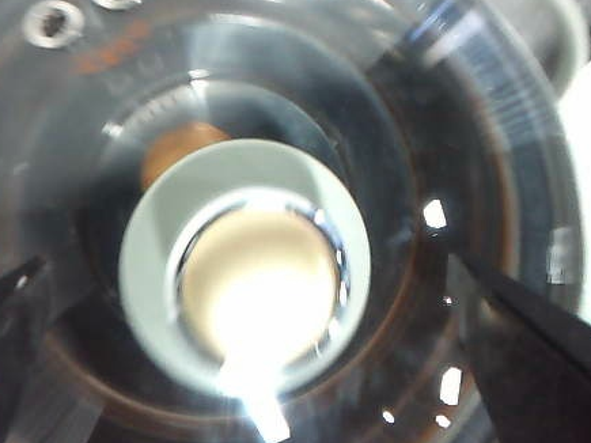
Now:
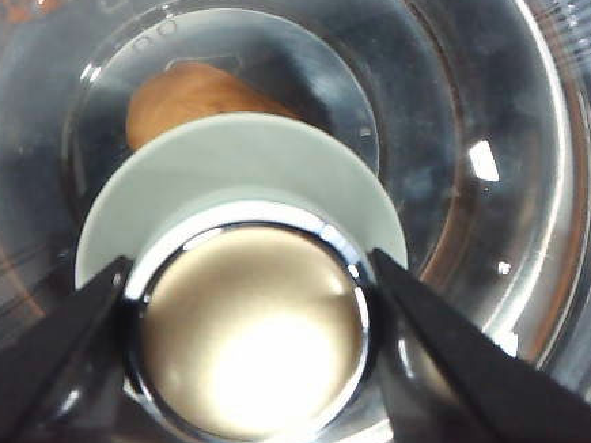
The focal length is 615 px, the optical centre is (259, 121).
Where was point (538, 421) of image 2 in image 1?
on the gripper
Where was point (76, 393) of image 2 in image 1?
on the gripper
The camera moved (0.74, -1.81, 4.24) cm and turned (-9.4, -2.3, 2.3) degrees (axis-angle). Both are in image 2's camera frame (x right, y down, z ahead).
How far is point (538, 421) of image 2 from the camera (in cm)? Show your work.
In image 1: it moves with the camera, so can't triangulate
Depth ≈ 7.0 cm
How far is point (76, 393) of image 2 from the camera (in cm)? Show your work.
In image 1: it moves with the camera, so can't triangulate
Depth ≈ 8.9 cm
